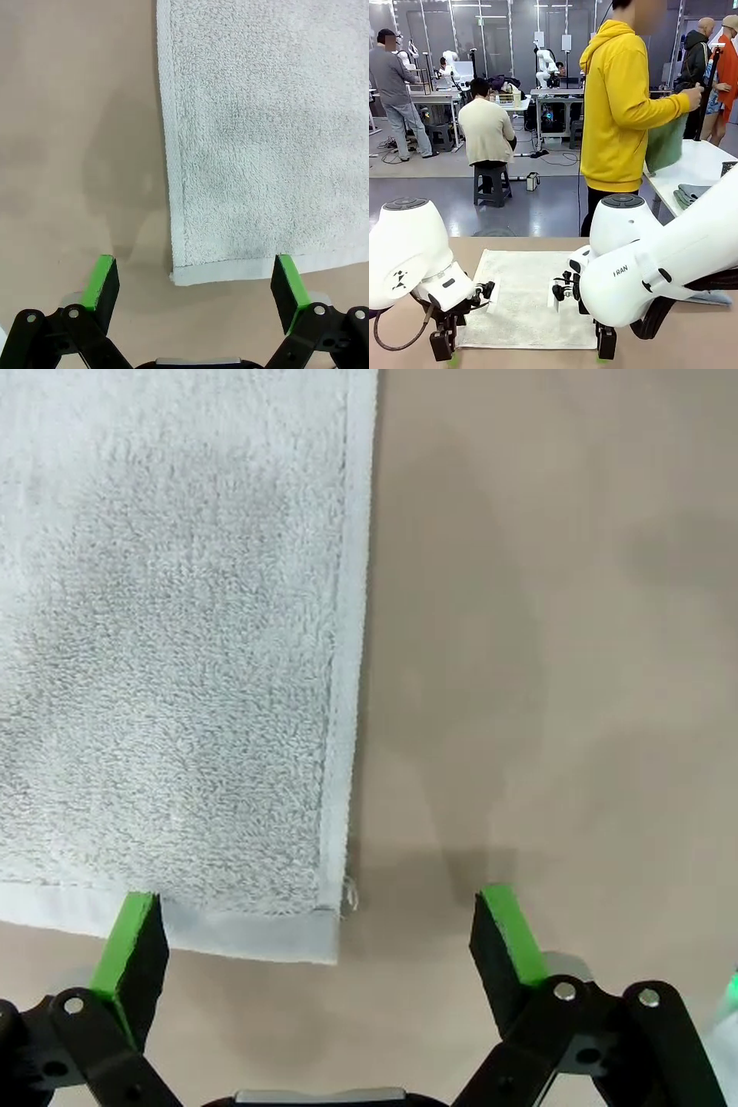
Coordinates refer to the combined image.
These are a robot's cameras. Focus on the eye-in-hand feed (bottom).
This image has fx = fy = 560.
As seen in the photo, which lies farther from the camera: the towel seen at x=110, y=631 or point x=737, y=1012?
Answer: Point x=737, y=1012 is more distant.
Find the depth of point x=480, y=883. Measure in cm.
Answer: Maybe 15 cm.
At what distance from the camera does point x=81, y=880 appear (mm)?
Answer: Estimated at 143 mm.
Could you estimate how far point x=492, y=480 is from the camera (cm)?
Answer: Point x=492, y=480 sits about 12 cm away.
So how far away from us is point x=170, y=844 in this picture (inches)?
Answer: I'd estimate 6 in.
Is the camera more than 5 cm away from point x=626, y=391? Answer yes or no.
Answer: yes
